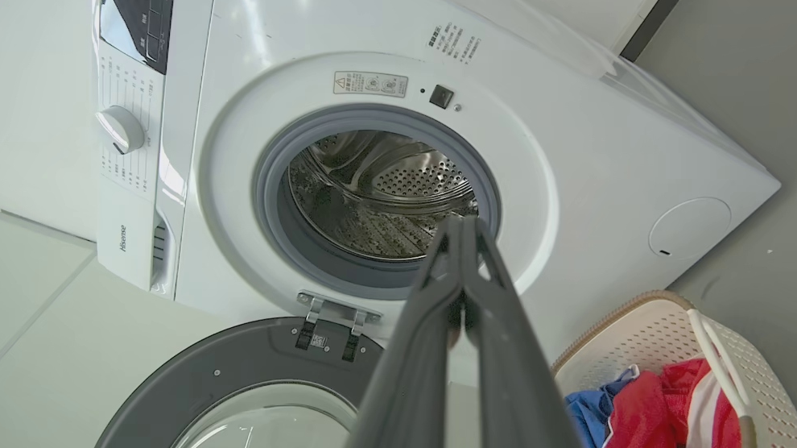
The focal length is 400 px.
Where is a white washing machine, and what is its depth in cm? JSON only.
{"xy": [340, 105], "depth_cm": 45.8}
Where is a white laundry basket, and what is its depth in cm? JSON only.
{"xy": [658, 333], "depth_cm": 55.0}
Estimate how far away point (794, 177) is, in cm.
53.4
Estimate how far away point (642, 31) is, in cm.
95.3
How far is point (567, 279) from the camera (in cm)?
60.5
